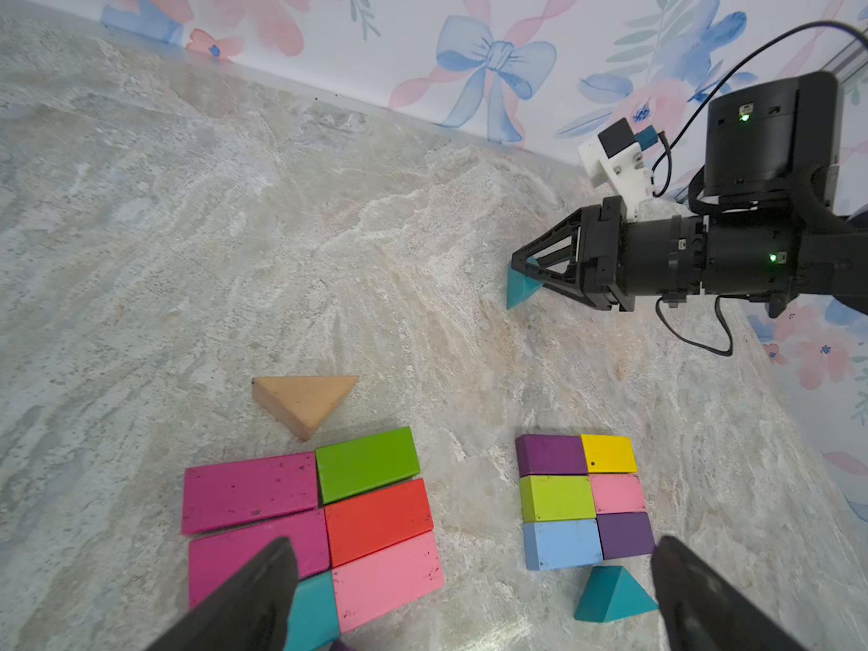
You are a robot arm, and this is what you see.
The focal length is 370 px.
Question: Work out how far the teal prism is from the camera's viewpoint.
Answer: That's 358 millimetres.

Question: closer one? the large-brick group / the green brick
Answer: That's the large-brick group.

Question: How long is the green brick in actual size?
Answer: Around 59 millimetres long.

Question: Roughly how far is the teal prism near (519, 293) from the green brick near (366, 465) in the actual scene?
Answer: That's roughly 204 millimetres.

